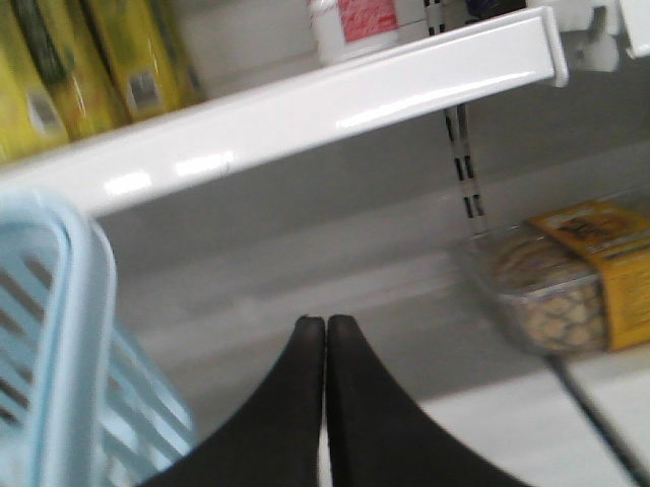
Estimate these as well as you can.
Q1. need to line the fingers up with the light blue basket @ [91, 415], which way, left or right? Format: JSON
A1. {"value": "left"}

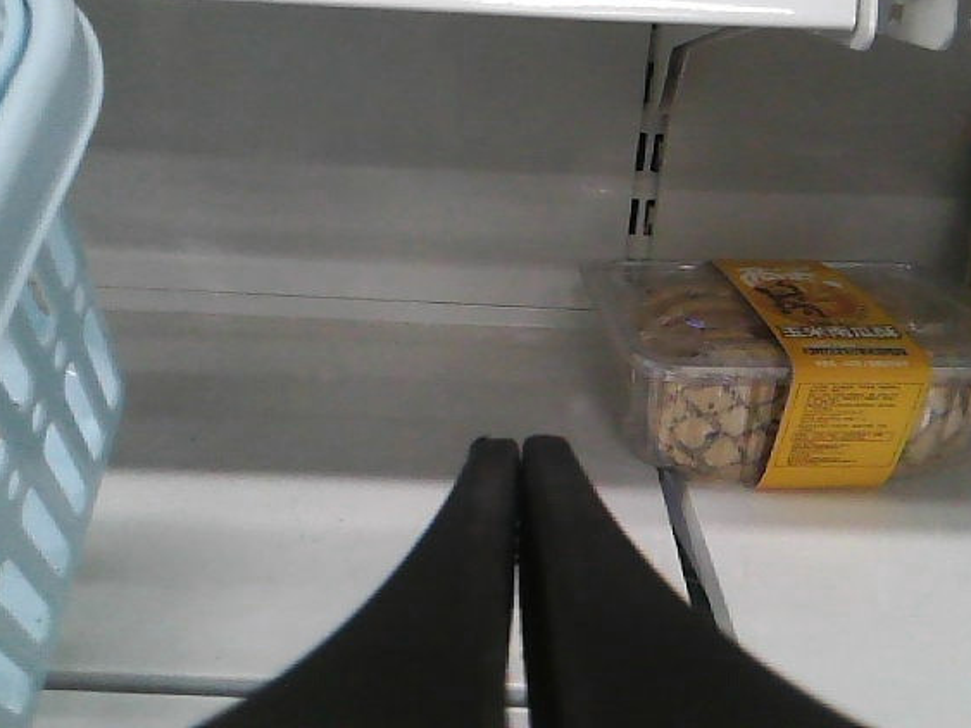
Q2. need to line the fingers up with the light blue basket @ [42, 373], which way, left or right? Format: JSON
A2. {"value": "left"}

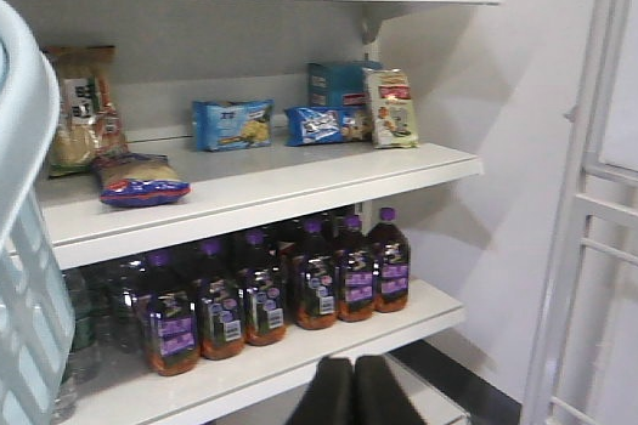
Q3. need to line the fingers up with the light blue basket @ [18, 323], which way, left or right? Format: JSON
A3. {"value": "left"}

